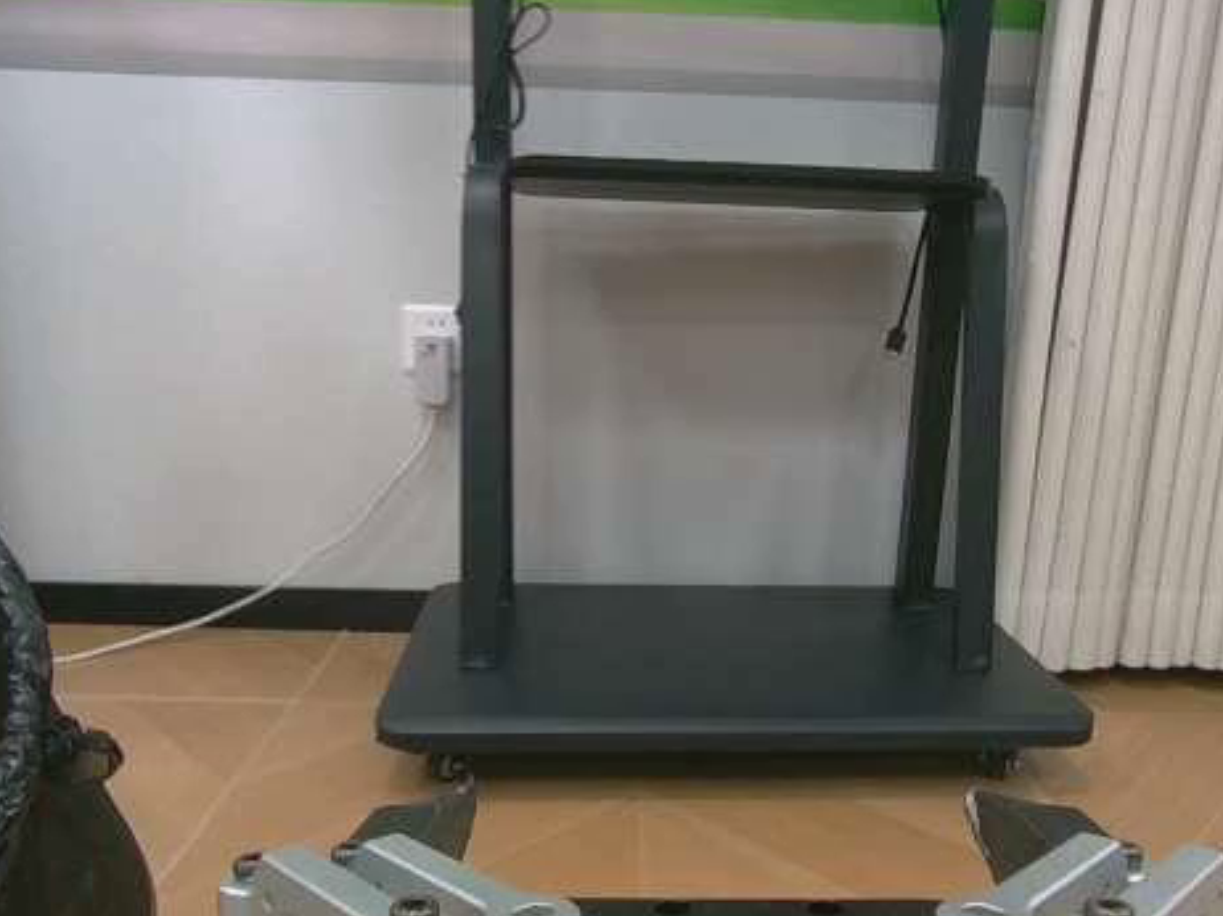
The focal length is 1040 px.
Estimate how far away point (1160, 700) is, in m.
1.266
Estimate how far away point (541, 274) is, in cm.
127.5
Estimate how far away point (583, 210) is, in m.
1.255
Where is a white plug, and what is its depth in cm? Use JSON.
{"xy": [430, 324], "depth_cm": 128.2}
